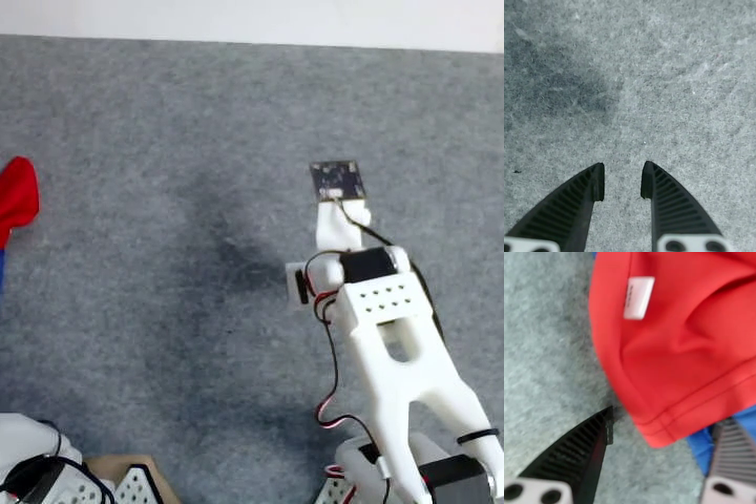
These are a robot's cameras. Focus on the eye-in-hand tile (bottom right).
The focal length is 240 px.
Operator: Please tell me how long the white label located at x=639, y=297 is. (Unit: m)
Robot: ~0.018 metres
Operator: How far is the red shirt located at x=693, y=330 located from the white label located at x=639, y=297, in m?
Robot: ~0.028 metres
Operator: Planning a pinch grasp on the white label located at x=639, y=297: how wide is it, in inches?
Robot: ~0.4 inches
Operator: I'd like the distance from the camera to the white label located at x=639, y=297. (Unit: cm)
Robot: ~10.4 centimetres
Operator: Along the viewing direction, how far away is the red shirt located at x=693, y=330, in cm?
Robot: ~10.7 centimetres
